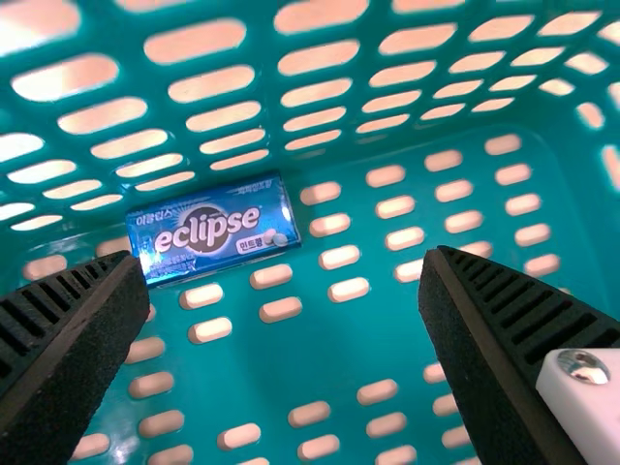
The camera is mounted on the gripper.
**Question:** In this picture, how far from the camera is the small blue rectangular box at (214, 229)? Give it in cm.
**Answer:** About 17.6cm

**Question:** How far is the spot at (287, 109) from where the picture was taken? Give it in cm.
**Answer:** About 14.0cm

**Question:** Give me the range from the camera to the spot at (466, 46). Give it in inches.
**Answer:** About 5.3in

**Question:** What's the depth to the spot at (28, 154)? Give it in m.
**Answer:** About 0.120m

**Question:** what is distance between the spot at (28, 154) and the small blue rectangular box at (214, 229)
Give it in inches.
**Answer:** About 3.0in

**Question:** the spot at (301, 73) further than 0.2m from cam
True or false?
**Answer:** False

